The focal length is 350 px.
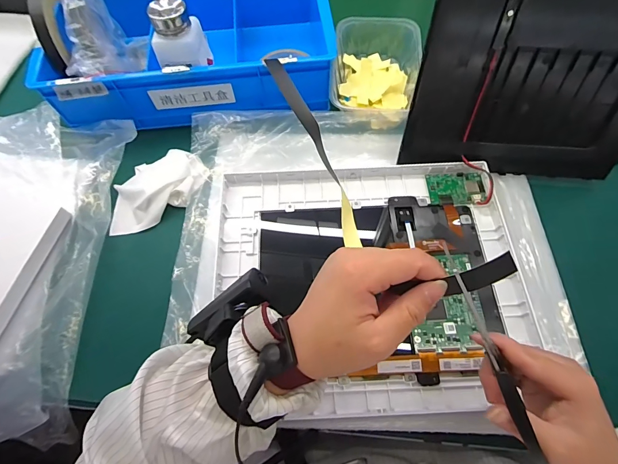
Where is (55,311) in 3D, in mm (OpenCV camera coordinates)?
(-255, 80, 349)

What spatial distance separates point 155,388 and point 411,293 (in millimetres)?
189

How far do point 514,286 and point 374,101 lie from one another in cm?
28.2

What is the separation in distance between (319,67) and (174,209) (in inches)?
9.42

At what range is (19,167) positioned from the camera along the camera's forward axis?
1.404 feet

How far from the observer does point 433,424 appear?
0.30m

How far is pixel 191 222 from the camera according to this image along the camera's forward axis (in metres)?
0.39

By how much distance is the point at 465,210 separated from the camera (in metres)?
0.39

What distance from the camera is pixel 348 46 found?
49.5 centimetres

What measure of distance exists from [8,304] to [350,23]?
20.42 inches

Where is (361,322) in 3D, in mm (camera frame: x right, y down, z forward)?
(29, 50, 193)

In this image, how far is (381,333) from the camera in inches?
7.44

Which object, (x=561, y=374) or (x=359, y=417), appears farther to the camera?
(x=359, y=417)

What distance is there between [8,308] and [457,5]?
509 mm

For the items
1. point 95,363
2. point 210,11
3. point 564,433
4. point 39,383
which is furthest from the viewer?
point 210,11

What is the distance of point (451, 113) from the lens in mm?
367

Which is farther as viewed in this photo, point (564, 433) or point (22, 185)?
point (22, 185)

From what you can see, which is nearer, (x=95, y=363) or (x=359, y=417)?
(x=359, y=417)

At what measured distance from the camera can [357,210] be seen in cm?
38.8

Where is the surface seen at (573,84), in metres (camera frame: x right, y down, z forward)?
(0.262, -0.145, 0.344)

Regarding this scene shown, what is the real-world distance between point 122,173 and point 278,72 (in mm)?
228

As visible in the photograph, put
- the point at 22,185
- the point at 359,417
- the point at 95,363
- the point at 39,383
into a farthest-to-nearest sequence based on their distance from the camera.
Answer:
the point at 22,185 → the point at 95,363 → the point at 39,383 → the point at 359,417

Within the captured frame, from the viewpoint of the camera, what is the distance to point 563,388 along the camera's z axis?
22.1 centimetres
